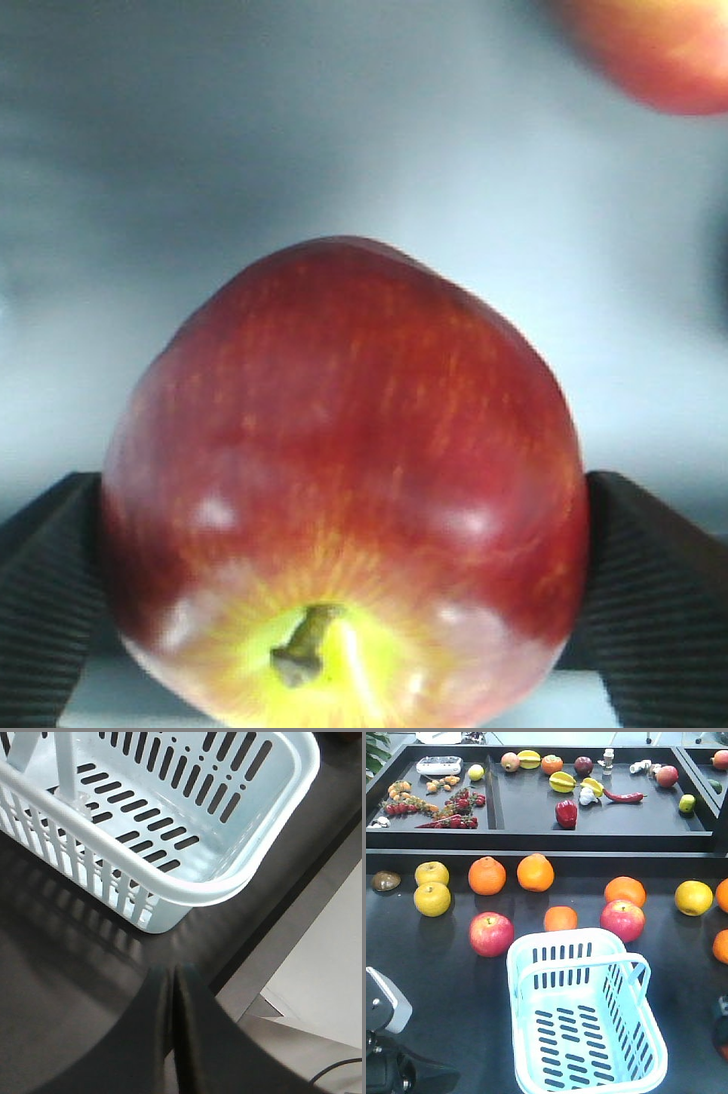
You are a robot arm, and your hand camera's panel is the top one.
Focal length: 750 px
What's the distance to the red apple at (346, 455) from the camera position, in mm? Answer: It's 89 millimetres away.
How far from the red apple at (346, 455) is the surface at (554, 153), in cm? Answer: Roughly 15.3 centimetres.
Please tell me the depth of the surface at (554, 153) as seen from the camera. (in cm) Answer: 21.4 centimetres, roughly.
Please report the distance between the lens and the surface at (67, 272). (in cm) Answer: Its depth is about 22.7 centimetres.
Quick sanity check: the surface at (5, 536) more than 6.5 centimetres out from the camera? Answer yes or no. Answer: yes
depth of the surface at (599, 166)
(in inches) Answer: 8.5 inches.
